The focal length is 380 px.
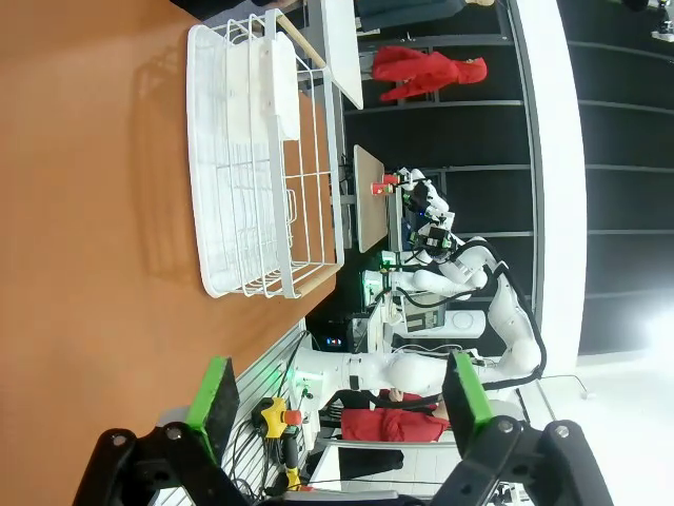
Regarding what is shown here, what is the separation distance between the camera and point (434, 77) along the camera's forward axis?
2842mm

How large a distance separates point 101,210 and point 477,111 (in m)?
4.740

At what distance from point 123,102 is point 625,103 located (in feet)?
17.132

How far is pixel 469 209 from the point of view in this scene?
451.3 cm

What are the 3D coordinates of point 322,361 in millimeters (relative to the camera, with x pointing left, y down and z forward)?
(40, 299, 1093)

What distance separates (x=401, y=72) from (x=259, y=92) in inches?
112.39

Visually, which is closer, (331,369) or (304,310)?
(304,310)

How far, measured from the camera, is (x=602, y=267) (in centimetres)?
388.2

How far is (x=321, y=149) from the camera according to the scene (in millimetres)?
1151

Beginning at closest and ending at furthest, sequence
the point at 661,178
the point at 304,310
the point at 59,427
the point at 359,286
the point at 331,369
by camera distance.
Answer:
the point at 59,427 < the point at 304,310 < the point at 331,369 < the point at 359,286 < the point at 661,178

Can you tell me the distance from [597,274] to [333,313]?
360.8 centimetres

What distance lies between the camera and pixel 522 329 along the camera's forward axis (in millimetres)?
1009

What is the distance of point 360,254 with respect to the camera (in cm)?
221.6

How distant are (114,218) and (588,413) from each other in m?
4.364

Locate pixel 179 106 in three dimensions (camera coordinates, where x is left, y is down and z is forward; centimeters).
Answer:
(21.7, -21.0, 47.1)

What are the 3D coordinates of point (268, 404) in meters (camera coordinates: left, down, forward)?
(0.166, 0.354, 0.875)

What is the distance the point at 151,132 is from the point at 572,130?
15.177 ft

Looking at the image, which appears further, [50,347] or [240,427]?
[240,427]

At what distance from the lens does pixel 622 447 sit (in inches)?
99.03

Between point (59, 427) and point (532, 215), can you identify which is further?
point (532, 215)

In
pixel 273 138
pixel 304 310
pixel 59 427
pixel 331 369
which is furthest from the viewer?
pixel 331 369

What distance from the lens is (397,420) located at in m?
2.326

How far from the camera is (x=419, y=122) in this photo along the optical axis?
4.546 meters
